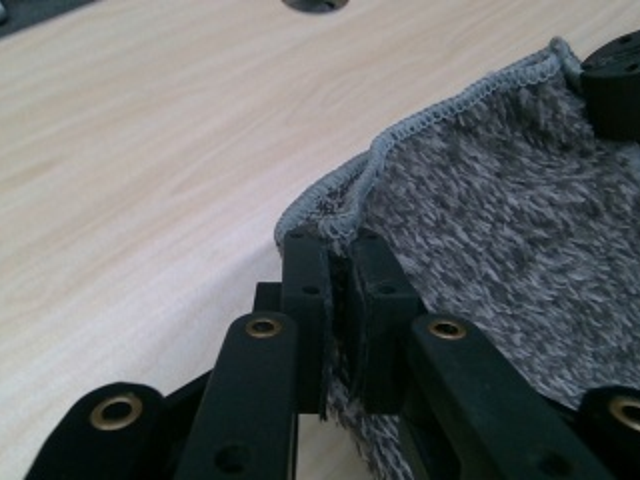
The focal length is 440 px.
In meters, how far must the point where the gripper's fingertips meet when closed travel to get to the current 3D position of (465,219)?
0.04

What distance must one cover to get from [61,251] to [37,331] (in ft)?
0.12

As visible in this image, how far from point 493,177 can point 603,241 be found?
0.125ft

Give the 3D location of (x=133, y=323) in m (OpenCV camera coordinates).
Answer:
(-0.079, 0.035, 0.178)

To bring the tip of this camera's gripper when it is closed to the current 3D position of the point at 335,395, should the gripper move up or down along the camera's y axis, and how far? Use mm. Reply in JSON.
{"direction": "down", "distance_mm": 27}

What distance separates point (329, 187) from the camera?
116 mm

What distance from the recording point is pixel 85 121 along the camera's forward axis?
0.762 ft

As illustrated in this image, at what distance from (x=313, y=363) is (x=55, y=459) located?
43 mm

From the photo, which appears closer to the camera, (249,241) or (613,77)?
(613,77)

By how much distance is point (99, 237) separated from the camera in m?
0.20

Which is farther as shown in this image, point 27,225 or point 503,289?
point 27,225

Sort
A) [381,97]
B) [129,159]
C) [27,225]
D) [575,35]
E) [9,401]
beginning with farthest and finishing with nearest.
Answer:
[575,35], [381,97], [129,159], [27,225], [9,401]

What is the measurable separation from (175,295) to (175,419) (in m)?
0.13

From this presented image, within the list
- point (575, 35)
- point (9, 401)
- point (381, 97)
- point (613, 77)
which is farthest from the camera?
point (575, 35)

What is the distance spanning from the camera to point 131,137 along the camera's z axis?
22.9 cm

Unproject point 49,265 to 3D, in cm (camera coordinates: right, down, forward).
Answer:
(-12.2, 1.1, 18.8)

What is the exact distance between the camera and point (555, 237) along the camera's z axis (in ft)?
0.41

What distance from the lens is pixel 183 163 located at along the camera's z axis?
0.22m

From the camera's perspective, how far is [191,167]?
22.1cm

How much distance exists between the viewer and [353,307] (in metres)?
0.09

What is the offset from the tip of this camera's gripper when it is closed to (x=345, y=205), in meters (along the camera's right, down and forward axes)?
(0.003, -0.016, -0.003)

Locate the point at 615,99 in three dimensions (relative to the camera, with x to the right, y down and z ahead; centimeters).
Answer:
(7.0, -3.4, 10.7)

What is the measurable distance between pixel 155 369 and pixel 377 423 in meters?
0.11

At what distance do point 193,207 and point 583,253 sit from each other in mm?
160

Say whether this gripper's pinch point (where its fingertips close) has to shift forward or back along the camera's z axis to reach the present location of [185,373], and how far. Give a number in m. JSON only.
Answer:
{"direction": "forward", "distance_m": 0.055}

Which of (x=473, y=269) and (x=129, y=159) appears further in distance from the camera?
(x=129, y=159)

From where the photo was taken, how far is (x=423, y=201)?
11.4cm
